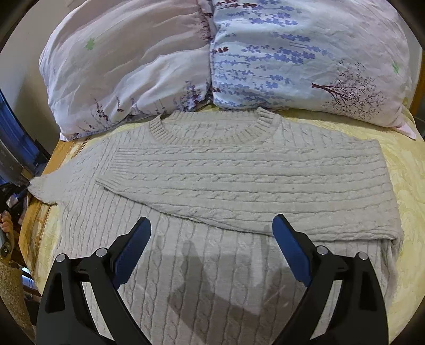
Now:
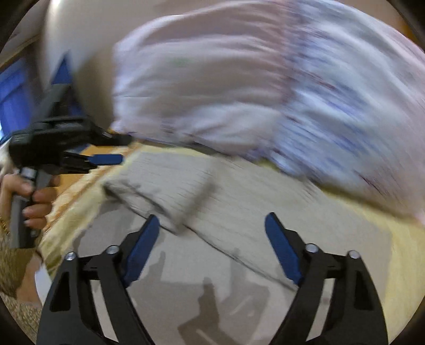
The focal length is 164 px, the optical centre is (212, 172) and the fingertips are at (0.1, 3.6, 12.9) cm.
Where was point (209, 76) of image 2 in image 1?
[122, 43]
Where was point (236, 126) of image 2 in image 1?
[160, 80]
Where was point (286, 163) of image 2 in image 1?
[229, 99]
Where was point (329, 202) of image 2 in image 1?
[293, 125]
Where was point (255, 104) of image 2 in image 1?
[178, 51]
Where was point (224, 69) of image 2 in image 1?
[134, 30]
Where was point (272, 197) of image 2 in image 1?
[227, 139]
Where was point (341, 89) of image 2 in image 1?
[263, 4]
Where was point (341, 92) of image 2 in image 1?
[264, 7]
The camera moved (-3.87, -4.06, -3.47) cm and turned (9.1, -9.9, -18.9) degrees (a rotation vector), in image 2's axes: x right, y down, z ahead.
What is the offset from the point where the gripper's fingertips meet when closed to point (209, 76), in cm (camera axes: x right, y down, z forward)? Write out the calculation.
Same point in image 1: (122, 43)
Lens distortion: too large to triangulate
Estimated depth ≈ 26.4 cm
Right of the camera ≈ -0.5 cm
Down from the camera ≈ -17.7 cm
From the fingertips = (right, down, depth) − fingertips = (-0.5, -17.7, 26.4) − (0.1, 3.6, 12.9) = (-0.6, -21.3, 13.5) cm
Between the fingers? no
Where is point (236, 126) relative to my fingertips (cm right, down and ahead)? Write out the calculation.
Same point in image 1: (160, 80)
Lens distortion: too large to triangulate
Estimated depth ≈ 29.7 cm
Right of the camera ≈ 4.5 cm
Down from the camera ≈ -8.7 cm
From the fingertips = (right, down, depth) − fingertips = (4.5, -8.7, 29.7) − (0.1, 3.6, 12.9) = (4.4, -12.3, 16.8) cm
Between the fingers? no
